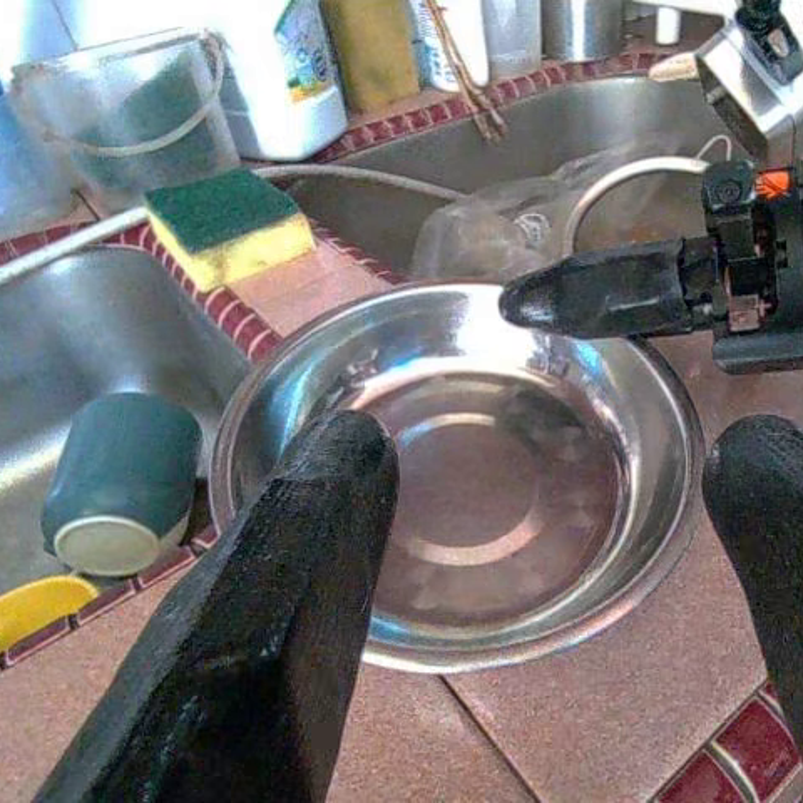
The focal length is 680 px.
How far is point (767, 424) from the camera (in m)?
0.099
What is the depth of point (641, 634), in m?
0.188
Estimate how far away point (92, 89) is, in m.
0.399
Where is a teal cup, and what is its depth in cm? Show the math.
Location: (121, 492)
Endpoints: (99, 575), (147, 396)
Apparent size = sqrt((147 - 99)^2 + (575 - 396)^2) = 185 px
Real size: about 11.3 cm
Depth = focal length * real size / apparent size = 680 * 11.3 / 185 = 41.5 cm
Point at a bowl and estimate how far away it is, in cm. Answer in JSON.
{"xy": [552, 450], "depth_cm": 23.8}
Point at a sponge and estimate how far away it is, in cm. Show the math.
Location: (228, 226)
Endpoints: (165, 245), (293, 202)
Apparent size = sqrt((293 - 165)^2 + (245 - 202)^2) = 135 px
Real size: about 7.6 cm
Depth = focal length * real size / apparent size = 680 * 7.6 / 135 = 38.3 cm
